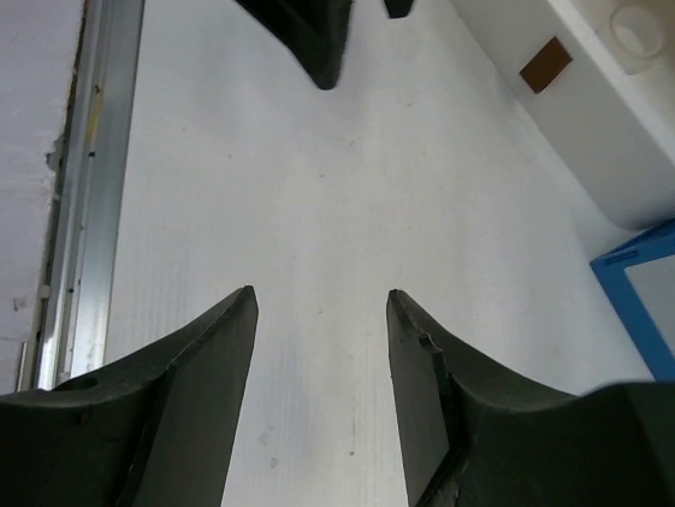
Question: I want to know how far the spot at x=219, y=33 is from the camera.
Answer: 35.1 cm

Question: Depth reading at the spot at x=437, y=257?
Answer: 33.0 cm

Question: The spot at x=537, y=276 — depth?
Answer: 33.5 cm

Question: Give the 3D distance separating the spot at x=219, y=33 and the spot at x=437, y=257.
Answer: 23.2 cm

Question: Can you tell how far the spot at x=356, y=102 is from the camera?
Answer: 35.0 cm

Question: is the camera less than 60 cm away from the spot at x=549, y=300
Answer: yes

